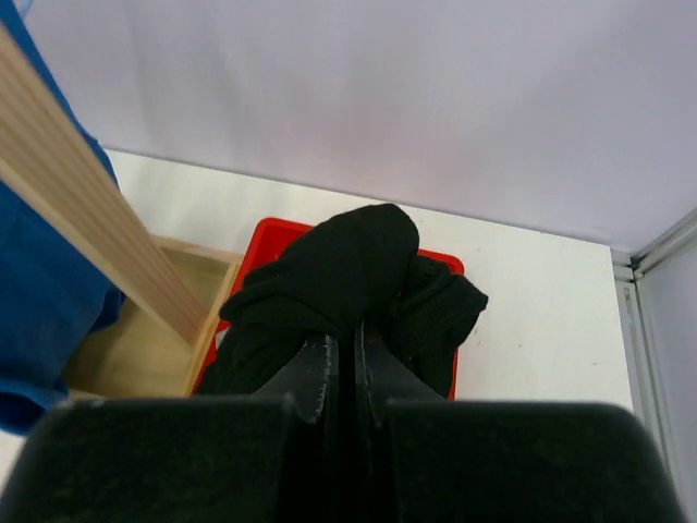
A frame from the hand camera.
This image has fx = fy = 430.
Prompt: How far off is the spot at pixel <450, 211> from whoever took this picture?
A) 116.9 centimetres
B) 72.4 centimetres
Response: B) 72.4 centimetres

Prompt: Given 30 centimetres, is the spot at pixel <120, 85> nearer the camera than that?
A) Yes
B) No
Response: B) No

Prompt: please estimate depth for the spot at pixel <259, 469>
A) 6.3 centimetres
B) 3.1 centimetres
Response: B) 3.1 centimetres

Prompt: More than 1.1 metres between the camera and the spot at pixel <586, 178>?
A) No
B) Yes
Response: A) No

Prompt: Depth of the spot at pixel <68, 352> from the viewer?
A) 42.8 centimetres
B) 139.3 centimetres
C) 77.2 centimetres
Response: A) 42.8 centimetres

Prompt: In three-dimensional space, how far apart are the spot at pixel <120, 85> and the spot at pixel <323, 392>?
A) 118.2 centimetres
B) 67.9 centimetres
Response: B) 67.9 centimetres

